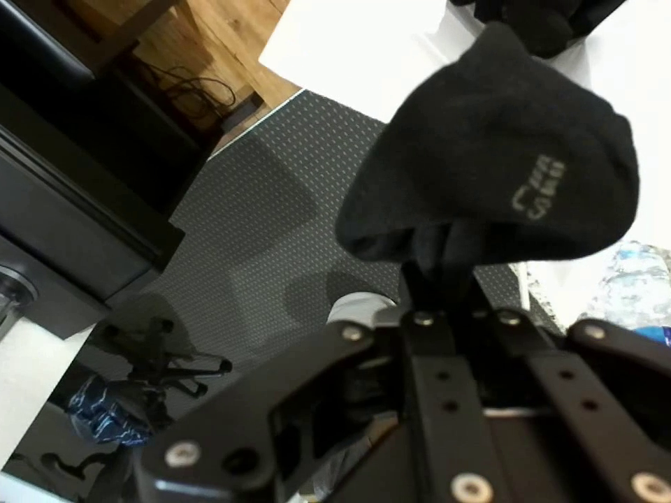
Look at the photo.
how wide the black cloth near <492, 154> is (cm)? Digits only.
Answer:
6.0
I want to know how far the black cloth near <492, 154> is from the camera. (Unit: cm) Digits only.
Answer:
12.5
